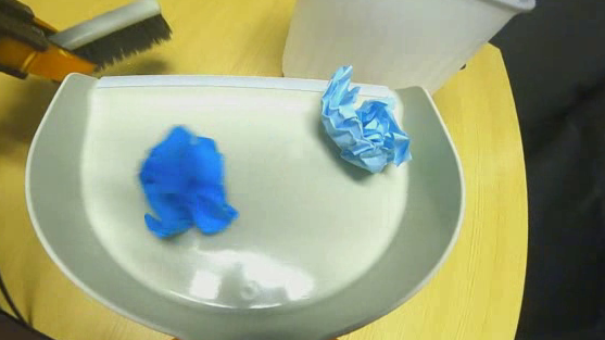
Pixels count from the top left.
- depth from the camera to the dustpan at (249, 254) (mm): 149
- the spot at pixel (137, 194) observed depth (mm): 150
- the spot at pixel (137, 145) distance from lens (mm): 160
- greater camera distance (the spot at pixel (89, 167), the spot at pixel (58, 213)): spot at pixel (89, 167)
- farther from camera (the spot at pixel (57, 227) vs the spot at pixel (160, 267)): spot at pixel (160, 267)
